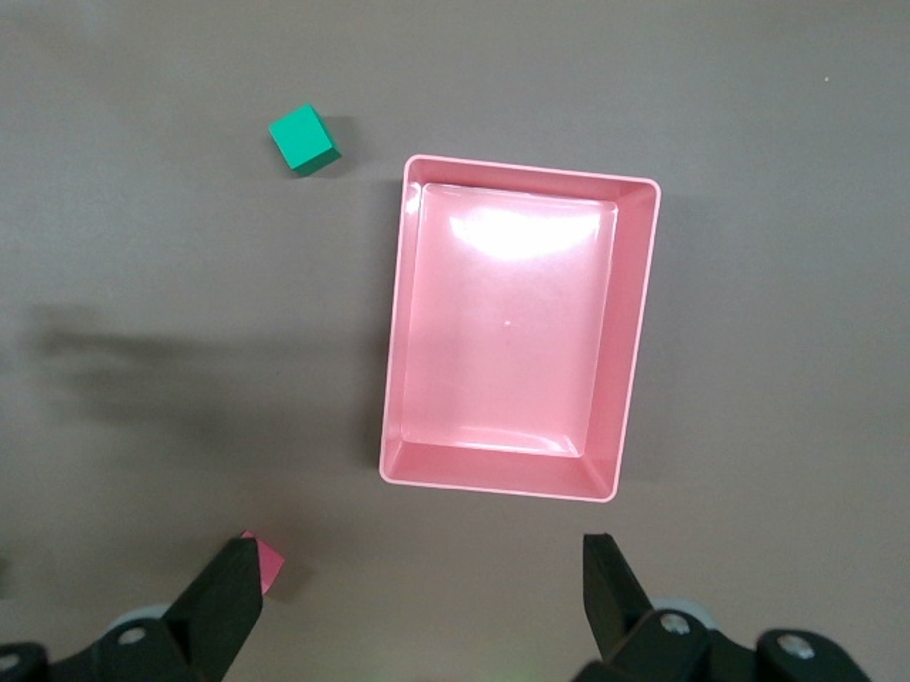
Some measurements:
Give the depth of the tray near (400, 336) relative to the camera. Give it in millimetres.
~576 millimetres
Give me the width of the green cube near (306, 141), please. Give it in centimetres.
~5.4 centimetres
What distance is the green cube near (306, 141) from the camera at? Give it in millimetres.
~560 millimetres
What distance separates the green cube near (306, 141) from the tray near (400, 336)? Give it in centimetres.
~22.1 centimetres
